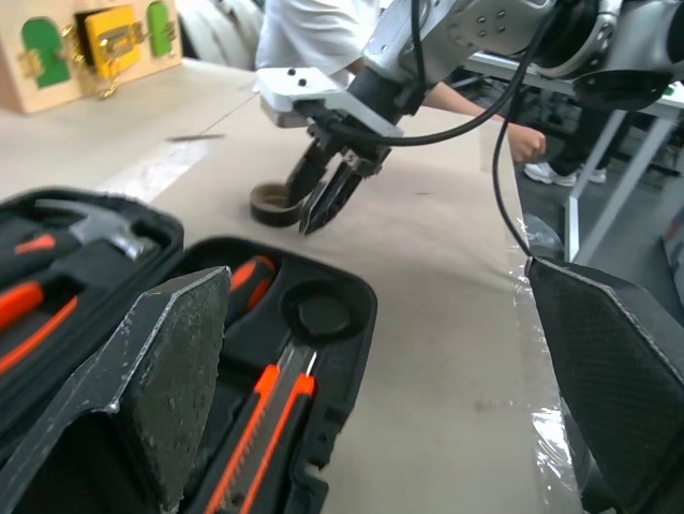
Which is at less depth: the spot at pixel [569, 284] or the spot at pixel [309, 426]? The spot at pixel [569, 284].
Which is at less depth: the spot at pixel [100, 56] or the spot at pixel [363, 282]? The spot at pixel [363, 282].
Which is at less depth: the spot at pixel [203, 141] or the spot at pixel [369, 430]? The spot at pixel [369, 430].
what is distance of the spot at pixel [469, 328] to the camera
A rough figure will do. 31 centimetres.
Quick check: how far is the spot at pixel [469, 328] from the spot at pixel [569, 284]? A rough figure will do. 23 centimetres.
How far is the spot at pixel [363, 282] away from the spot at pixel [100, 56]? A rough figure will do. 48 centimetres.
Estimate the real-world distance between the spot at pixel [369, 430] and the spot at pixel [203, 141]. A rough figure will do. 39 centimetres.
